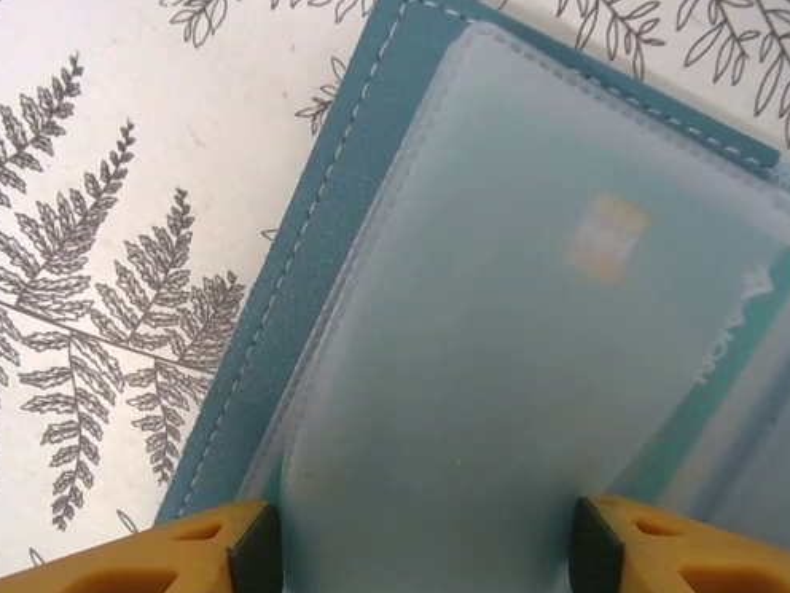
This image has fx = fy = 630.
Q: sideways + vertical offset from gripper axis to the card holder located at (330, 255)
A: left: 1.4 centimetres; up: 3.7 centimetres
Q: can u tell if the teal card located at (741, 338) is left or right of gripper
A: right
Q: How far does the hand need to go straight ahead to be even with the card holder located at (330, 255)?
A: 1.7 centimetres
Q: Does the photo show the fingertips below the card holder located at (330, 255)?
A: yes
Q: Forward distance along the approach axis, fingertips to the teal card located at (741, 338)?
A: 0.7 centimetres
